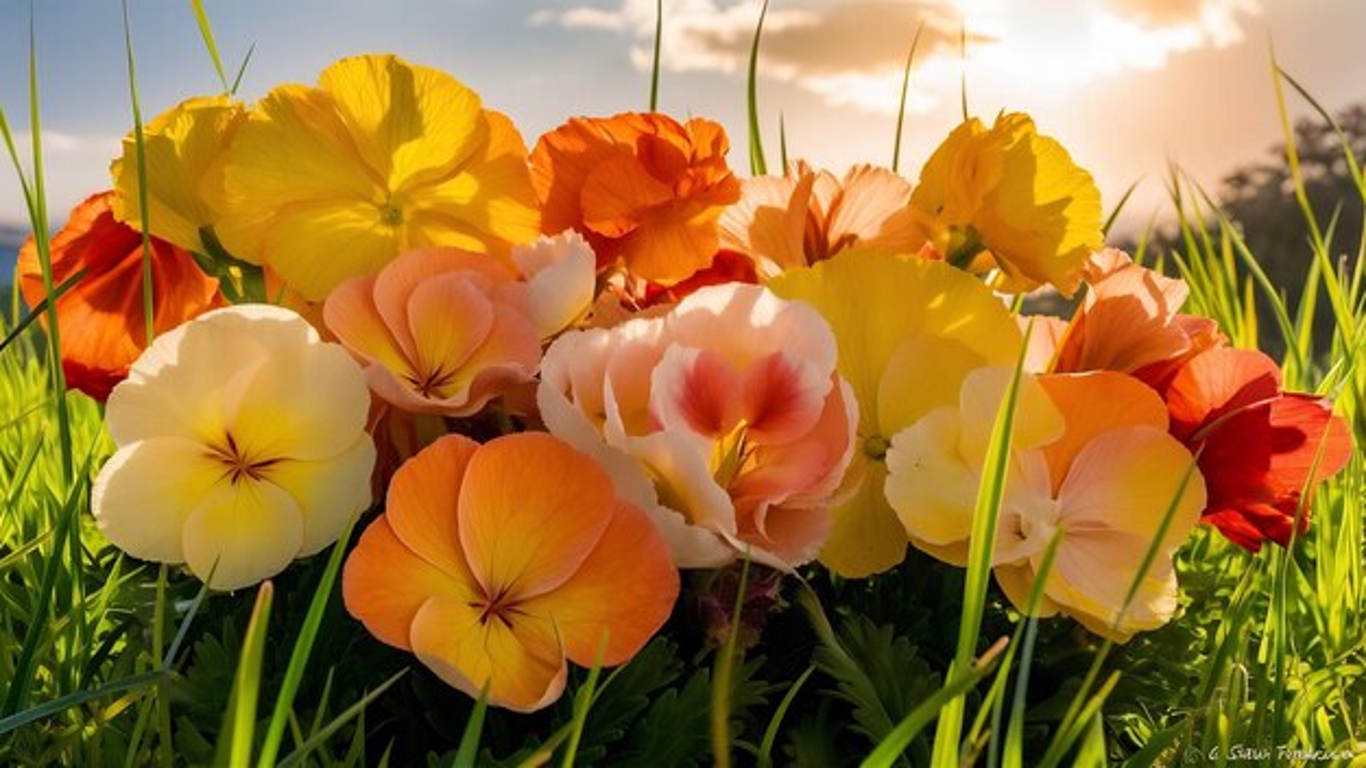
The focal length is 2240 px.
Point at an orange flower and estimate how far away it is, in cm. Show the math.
Position in the image: (509, 568)
Edge pixels: (356, 550), (675, 585)
Apparent span = √((675 − 356)² + (585 − 550)²) = 321 px
Actual span ≈ 5.8 cm
Depth = focal length × actual span / apparent span = 2240 × 5.8 / 321 = 40.5 cm
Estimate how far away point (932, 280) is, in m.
0.45
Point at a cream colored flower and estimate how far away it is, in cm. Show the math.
Position in the image: (236, 448)
Edge pixels: (125, 550), (341, 348)
Apparent span = √((341 − 125)² + (550 − 348)²) = 296 px
Actual span ≈ 5.7 cm
Depth = focal length × actual span / apparent span = 2240 × 5.7 / 296 = 43.1 cm
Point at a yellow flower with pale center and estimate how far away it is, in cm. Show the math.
Position in the image: (372, 175)
Edge pixels: (228, 193), (524, 156)
Apparent span = √((524 − 228)² + (193 − 156)²) = 298 px
Actual span ≈ 6.3 cm
Depth = focal length × actual span / apparent span = 2240 × 6.3 / 298 = 47.4 cm
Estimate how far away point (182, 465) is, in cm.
43.1
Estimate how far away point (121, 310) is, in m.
0.50
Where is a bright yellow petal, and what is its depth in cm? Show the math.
Position in the image: (897, 315)
Edge pixels: (769, 286), (1017, 328)
Apparent span = √((1017 − 769)² + (328 − 286)²) = 252 px
Actual span ≈ 5.1 cm
Depth = focal length × actual span / apparent span = 2240 × 5.1 / 252 = 45.3 cm
